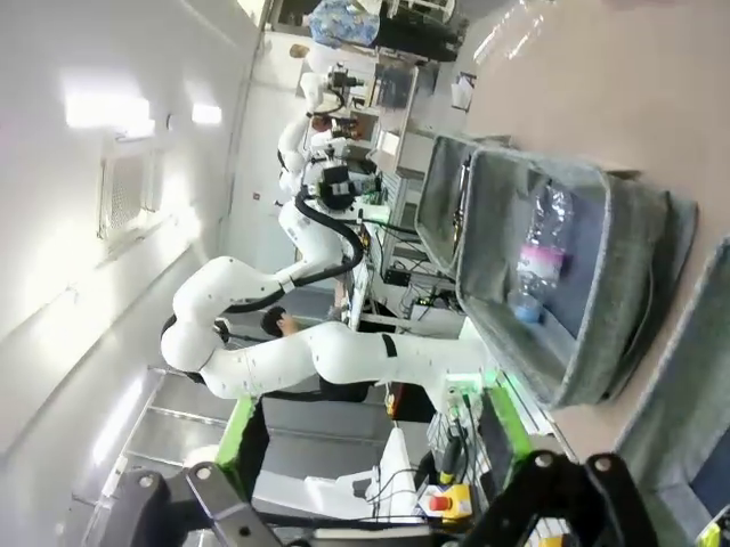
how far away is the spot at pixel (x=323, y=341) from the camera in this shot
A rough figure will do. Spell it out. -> eighty-eight centimetres
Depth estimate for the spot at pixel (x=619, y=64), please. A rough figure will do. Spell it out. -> thirty-seven centimetres
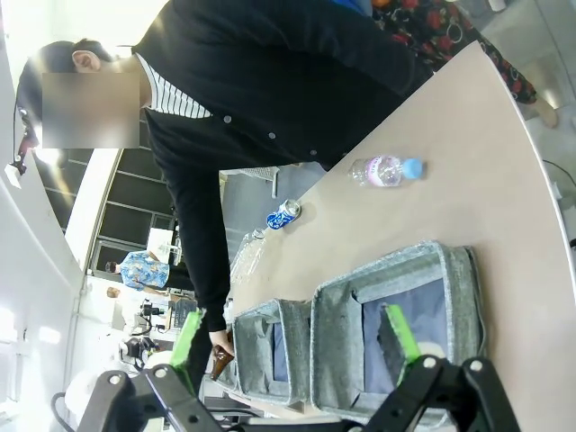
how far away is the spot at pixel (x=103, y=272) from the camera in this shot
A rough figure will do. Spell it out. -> five hundred twenty-two centimetres
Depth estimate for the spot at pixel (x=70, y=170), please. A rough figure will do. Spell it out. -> five hundred one centimetres
